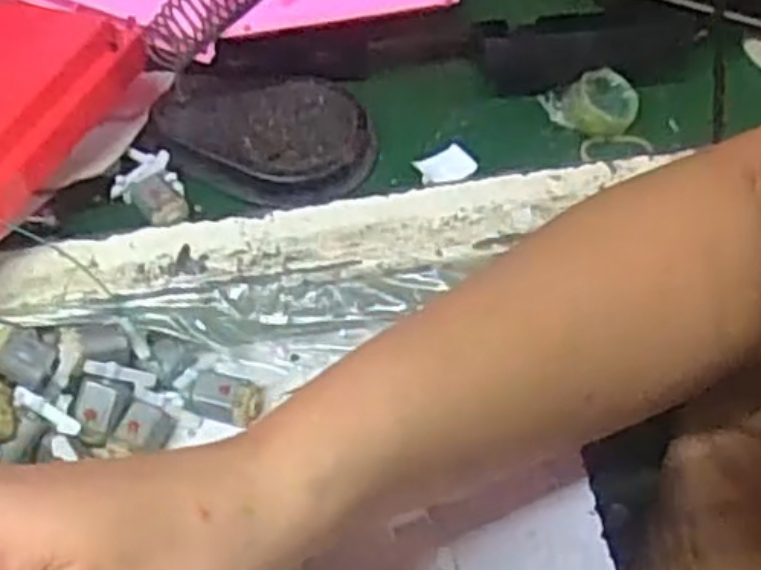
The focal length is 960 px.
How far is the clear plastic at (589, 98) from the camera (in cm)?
48.8
